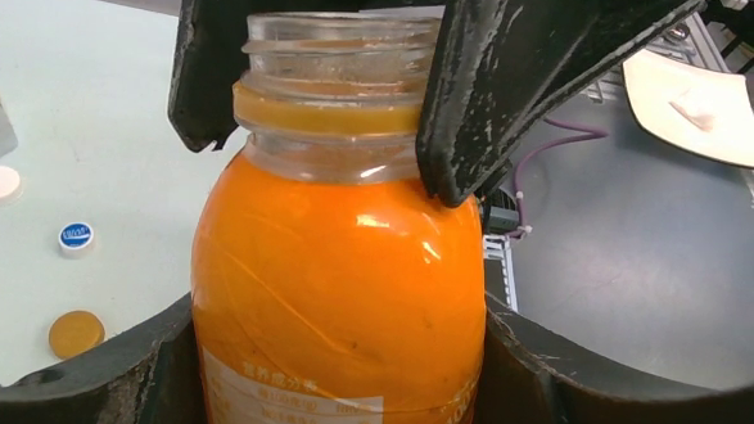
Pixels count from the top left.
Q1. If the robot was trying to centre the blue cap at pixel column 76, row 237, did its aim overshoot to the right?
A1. yes

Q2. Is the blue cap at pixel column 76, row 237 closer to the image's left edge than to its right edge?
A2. yes

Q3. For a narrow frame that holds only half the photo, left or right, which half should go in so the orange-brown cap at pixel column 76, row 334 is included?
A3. left

